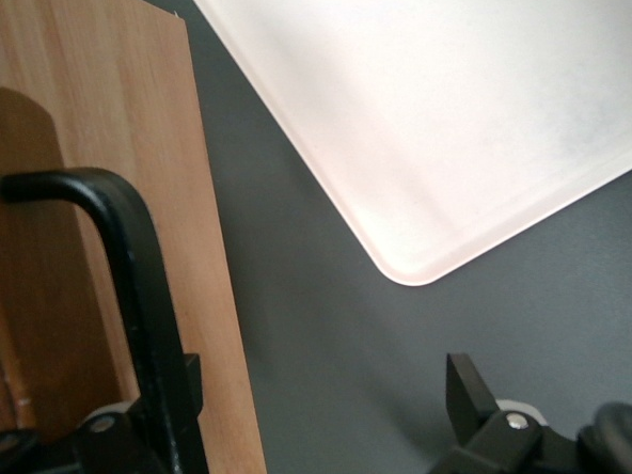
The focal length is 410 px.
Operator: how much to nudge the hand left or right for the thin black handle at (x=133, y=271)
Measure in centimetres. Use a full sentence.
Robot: The horizontal offset in the image from the tool tip to the thin black handle at (x=133, y=271) is 4.0 cm to the left.
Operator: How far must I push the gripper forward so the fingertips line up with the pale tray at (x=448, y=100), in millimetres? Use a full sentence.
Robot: To be level with the pale tray at (x=448, y=100), the gripper must still advance 180 mm.
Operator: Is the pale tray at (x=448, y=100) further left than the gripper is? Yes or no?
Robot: No
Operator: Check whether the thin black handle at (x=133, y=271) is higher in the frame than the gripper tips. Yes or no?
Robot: Yes.
